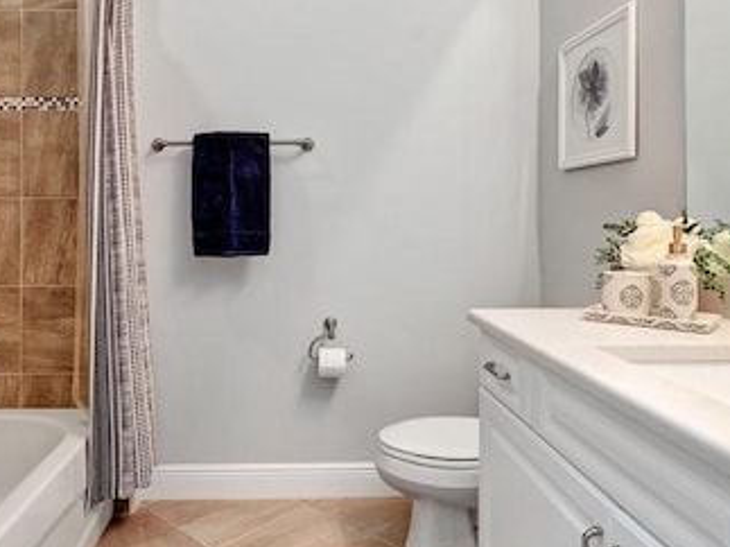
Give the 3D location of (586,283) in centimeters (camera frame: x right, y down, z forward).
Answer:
(72, 2, 212)

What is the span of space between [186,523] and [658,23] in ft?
7.07

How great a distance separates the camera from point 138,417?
1.92 m

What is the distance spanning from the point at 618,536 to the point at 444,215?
1.57 m

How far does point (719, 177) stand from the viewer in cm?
144

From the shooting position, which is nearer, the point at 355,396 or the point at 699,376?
the point at 699,376

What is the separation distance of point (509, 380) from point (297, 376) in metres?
1.21

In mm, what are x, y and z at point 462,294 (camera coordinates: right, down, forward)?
(361, 73, 2407)

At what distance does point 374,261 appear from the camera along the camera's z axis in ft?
7.71

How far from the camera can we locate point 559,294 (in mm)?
2293

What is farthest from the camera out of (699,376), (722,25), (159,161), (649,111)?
(159,161)

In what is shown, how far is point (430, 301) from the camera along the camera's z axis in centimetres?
240

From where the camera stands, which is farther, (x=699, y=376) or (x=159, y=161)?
(x=159, y=161)

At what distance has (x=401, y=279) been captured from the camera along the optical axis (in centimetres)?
237

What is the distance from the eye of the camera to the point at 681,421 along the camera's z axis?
0.73 m

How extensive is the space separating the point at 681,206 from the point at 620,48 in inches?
21.3

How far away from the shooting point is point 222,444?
233 cm

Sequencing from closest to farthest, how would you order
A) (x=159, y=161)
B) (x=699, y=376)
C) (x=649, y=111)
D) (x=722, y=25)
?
1. (x=699, y=376)
2. (x=722, y=25)
3. (x=649, y=111)
4. (x=159, y=161)

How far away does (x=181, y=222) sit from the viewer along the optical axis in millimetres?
2235

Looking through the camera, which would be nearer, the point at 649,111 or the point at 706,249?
the point at 706,249

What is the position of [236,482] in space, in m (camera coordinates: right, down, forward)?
(-0.51, 0.80, 2.34)

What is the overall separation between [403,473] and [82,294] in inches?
46.5

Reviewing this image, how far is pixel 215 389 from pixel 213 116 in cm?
105
